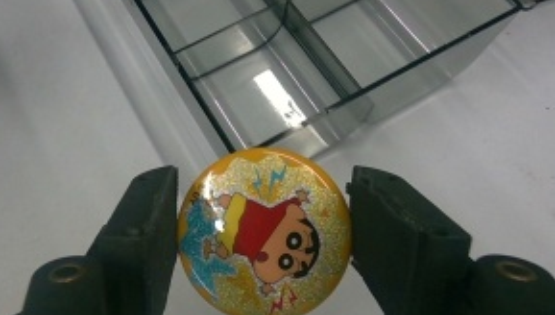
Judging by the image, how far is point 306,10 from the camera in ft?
0.633

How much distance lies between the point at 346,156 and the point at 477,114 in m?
0.060

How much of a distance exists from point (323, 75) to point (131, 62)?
3.53 inches

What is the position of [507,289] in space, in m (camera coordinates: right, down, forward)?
(0.034, 0.020, 0.067)

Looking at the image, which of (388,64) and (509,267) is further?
(388,64)

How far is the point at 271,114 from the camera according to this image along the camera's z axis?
0.605 feet

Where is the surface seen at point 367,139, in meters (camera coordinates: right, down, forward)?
(0.038, -0.008, 0.184)

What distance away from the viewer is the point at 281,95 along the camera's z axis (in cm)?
18.9

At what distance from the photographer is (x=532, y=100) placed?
19.6 cm

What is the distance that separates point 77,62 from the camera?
7.53 inches

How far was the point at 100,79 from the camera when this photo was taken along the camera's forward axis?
188 millimetres

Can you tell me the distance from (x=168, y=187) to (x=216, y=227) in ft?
0.043

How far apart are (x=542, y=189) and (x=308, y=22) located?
12.1cm

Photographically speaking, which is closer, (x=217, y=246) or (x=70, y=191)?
(x=217, y=246)

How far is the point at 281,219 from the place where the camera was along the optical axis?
8.7 centimetres

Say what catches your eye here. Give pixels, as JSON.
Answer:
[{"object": "clear box", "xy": [281, 98]}]

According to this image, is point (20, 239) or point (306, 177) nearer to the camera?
point (306, 177)

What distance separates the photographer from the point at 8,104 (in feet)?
0.591
